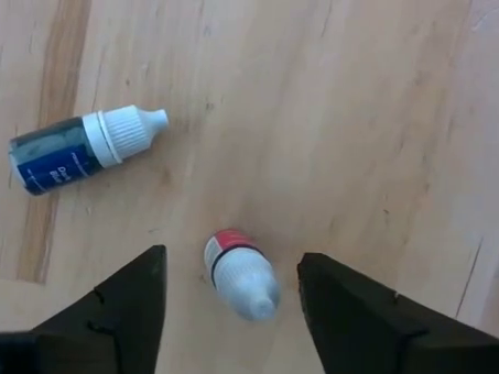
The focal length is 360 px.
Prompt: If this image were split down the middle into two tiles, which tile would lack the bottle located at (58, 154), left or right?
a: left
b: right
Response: b

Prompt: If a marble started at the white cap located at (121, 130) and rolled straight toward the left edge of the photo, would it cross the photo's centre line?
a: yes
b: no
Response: b

